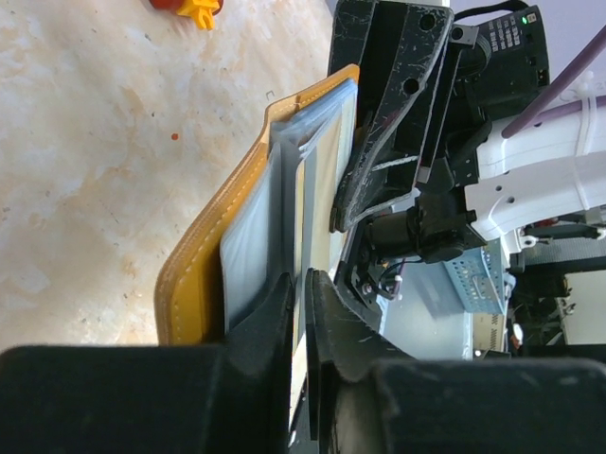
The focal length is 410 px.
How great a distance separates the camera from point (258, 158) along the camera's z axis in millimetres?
110

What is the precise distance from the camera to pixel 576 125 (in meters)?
0.315

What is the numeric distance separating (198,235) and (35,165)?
0.181 m

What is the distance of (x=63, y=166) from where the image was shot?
22.9 cm

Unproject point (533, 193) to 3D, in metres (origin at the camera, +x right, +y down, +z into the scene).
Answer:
(0.236, -0.034, 0.414)

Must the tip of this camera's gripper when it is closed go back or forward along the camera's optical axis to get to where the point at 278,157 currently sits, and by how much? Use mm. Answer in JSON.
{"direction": "back", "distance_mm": 34}

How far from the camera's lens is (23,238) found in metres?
0.205

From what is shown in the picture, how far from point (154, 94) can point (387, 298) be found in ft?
1.289

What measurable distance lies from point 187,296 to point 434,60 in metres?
0.178

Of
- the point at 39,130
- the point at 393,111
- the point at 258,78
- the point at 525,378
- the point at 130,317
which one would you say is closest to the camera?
the point at 525,378

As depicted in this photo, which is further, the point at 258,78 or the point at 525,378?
the point at 258,78

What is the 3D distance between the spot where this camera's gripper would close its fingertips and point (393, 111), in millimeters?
102

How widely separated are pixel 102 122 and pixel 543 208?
40.7 cm

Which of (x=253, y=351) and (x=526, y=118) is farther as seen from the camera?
(x=526, y=118)

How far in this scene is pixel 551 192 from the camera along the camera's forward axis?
0.405 meters

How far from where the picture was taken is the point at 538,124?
1.050 feet

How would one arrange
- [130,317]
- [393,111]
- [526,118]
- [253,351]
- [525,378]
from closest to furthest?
[525,378] → [253,351] → [393,111] → [130,317] → [526,118]

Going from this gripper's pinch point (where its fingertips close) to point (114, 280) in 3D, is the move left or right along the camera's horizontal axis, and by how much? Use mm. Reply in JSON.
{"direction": "left", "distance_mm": 113}

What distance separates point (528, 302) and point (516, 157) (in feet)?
17.929

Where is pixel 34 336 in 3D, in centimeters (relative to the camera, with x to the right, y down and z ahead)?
(-13.4, 5.4, 20.2)

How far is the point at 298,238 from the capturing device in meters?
0.130

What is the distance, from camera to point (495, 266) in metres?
1.023

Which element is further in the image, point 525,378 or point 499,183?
point 499,183

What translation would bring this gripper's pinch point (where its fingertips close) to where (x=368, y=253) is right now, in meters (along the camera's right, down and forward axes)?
(0.085, 0.016, 0.387)

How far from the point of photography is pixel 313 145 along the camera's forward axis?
13.0 cm

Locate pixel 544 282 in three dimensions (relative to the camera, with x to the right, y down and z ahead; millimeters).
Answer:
(2959, 679, 4955)

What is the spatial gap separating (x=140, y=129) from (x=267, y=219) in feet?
0.675
